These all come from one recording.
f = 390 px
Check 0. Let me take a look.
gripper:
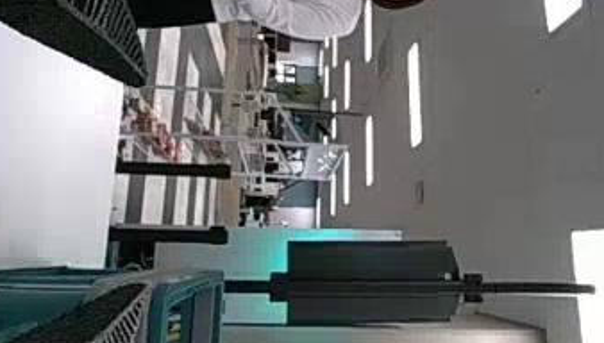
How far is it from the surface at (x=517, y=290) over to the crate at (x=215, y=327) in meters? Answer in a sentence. My estimate is 1.39 m.
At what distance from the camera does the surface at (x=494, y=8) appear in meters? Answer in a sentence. I'd estimate 3.02 m.
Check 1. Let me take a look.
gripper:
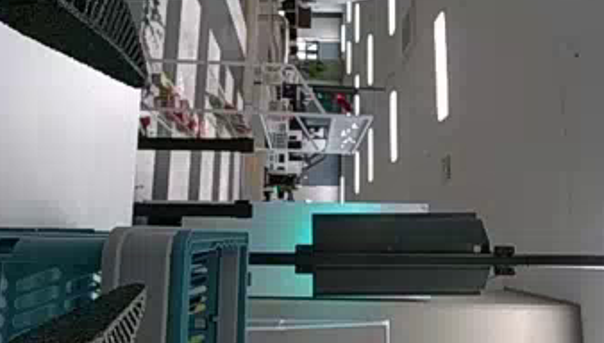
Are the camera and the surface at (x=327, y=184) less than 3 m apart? No
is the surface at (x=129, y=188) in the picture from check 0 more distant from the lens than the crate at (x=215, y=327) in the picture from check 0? Yes
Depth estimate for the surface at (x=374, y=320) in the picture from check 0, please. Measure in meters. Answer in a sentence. It's about 1.60 m away.
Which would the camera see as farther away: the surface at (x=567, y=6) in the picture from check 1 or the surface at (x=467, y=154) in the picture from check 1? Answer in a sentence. The surface at (x=467, y=154) in the picture from check 1 is further away.
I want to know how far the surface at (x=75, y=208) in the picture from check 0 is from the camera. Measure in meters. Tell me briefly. 0.61 m from the camera.
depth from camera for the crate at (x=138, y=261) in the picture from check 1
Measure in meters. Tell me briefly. Depth: 0.28 m.
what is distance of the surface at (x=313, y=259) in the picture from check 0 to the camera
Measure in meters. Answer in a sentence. It's roughly 1.57 m from the lens.
